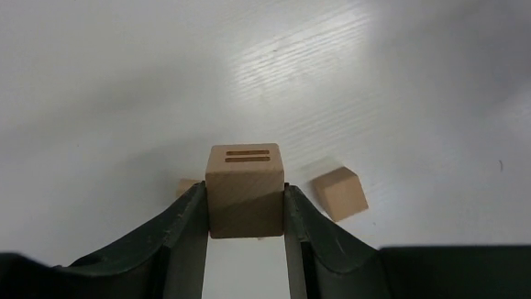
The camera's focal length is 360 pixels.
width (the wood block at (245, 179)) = 2.8 cm
